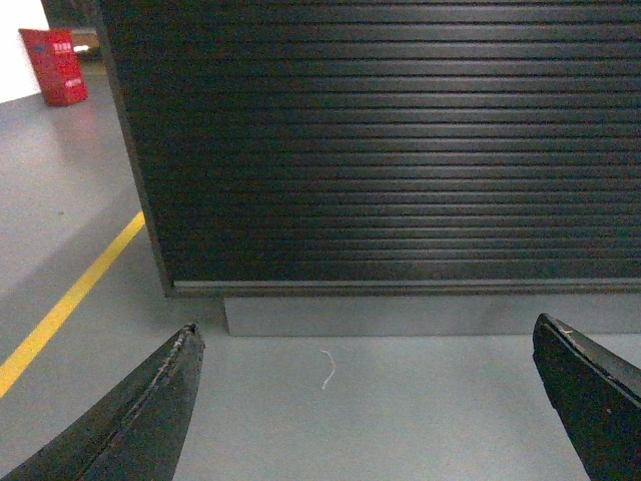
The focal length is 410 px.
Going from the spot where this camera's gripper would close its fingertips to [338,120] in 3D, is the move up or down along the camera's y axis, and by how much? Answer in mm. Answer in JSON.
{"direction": "up", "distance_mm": 223}

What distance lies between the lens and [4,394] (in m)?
0.796

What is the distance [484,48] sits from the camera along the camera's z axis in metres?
0.574

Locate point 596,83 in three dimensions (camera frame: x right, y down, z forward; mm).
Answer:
(396, -247, 595)

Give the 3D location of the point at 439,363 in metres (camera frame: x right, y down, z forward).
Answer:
(0.228, 0.239, 0.840)

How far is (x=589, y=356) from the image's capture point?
0.265 ft

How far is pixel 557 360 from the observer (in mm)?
89

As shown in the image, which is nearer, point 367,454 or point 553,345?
point 553,345

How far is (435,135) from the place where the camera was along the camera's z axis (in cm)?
63.8

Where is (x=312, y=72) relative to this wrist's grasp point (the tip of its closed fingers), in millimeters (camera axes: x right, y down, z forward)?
(-34, -283, 492)

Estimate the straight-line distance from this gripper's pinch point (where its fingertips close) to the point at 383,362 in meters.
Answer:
0.781

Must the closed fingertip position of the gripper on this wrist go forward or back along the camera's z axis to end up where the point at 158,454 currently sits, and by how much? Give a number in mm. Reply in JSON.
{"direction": "back", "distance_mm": 21}

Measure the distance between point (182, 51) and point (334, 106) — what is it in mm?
231

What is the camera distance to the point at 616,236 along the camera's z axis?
0.724 metres

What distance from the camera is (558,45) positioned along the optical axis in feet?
1.871

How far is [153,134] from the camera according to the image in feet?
2.089

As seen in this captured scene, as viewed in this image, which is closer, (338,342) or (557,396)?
(557,396)

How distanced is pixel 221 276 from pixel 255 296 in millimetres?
76

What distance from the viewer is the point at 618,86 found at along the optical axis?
59.7 centimetres

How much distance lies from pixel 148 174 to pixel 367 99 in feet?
1.245

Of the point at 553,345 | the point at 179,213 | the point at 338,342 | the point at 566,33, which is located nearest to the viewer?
the point at 553,345

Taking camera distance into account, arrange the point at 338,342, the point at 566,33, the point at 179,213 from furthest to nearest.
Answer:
the point at 338,342 > the point at 179,213 > the point at 566,33

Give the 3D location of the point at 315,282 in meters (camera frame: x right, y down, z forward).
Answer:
(-0.027, 0.063, 0.774)

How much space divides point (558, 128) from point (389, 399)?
554 mm

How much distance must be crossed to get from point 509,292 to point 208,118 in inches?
24.65

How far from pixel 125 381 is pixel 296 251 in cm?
66.5

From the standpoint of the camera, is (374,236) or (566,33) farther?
(374,236)
